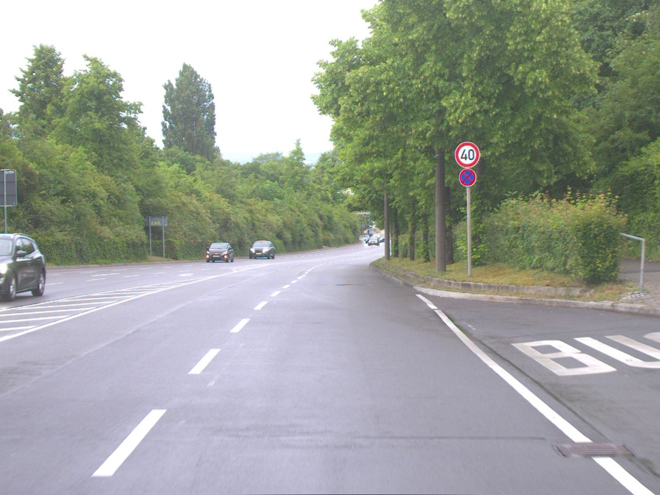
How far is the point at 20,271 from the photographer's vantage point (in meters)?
30.2

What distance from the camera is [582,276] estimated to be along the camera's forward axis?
26.4m

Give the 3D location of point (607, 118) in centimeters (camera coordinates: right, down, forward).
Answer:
(762, -352, 3868)

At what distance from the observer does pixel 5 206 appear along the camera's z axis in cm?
6381

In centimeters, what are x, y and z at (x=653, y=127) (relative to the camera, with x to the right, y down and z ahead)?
(892, -329, 3890)

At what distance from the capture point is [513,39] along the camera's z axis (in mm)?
34184

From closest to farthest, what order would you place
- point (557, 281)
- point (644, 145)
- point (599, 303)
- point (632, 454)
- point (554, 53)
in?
point (632, 454) < point (599, 303) < point (557, 281) < point (554, 53) < point (644, 145)

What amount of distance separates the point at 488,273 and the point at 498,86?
4.53 metres

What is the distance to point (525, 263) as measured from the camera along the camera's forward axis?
32981mm

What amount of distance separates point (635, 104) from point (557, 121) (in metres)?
4.90

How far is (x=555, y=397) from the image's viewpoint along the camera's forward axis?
41.2ft

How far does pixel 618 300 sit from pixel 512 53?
1235 cm

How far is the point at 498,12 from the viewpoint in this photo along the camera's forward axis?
34151mm

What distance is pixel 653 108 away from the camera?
128ft

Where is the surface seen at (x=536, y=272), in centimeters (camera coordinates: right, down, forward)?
(454, 55, 3098)

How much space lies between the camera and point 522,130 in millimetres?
34356

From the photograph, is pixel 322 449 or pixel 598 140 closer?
pixel 322 449

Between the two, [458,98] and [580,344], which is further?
[458,98]

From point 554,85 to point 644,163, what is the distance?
5.00 metres

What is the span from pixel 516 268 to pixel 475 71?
496cm

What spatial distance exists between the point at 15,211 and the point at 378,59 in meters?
37.2

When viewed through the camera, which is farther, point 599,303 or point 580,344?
point 599,303

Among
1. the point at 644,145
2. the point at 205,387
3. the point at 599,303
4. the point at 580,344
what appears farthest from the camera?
the point at 644,145
